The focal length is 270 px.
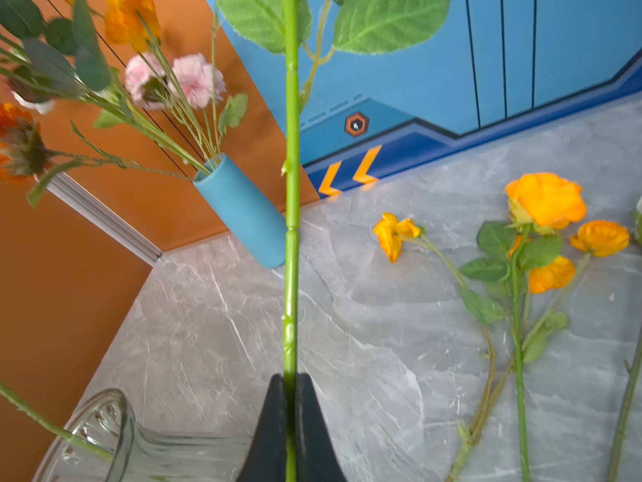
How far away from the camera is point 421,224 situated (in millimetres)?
447

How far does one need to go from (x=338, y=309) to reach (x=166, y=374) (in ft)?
1.195

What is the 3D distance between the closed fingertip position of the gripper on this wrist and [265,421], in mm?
24

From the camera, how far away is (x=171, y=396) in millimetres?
460

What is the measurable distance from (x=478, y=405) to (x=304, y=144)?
0.461m

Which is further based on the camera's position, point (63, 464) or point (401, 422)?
point (401, 422)

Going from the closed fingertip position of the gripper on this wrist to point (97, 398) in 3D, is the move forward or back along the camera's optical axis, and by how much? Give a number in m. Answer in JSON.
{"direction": "forward", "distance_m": 0.116}

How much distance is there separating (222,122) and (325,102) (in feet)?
0.636

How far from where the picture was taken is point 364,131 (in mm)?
517

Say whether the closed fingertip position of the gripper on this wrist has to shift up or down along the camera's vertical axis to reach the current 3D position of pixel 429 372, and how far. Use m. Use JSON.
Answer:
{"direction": "down", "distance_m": 0.090}

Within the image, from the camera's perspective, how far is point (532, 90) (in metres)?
0.453

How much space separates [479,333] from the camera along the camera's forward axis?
326 millimetres

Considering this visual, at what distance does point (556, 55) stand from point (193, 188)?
70.8cm

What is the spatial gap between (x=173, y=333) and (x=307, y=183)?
42.7cm

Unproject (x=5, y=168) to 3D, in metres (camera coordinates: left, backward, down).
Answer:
(0.385, -0.284, -0.082)

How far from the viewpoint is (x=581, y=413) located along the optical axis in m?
0.260

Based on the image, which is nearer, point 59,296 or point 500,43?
point 500,43

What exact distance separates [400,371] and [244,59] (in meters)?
0.495

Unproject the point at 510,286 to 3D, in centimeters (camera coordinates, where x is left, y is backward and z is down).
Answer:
(-21.3, -33.6, 4.7)

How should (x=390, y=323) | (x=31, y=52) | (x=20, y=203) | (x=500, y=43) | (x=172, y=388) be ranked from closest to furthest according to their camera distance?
(x=31, y=52) → (x=390, y=323) → (x=500, y=43) → (x=172, y=388) → (x=20, y=203)

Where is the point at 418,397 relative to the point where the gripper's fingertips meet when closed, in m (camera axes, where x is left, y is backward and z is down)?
(-0.116, -0.218, 0.111)

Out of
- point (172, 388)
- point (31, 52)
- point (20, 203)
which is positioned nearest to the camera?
point (31, 52)

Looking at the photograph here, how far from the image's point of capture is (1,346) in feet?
1.678

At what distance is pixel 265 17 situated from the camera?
9.1 centimetres

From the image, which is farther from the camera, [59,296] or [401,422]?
[59,296]

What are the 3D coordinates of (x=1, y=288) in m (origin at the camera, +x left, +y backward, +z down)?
(0.712, -0.527, 0.100)

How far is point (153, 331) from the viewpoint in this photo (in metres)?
0.597
